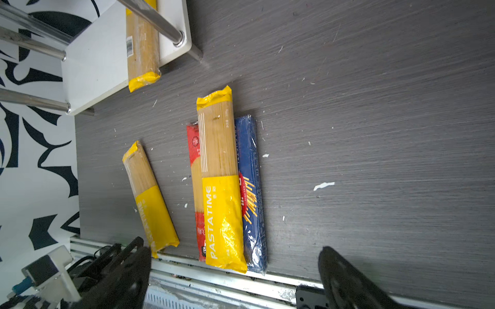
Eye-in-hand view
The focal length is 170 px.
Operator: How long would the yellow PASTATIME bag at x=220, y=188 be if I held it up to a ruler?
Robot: Roughly 162 mm.
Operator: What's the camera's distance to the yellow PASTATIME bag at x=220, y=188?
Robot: Roughly 321 mm.
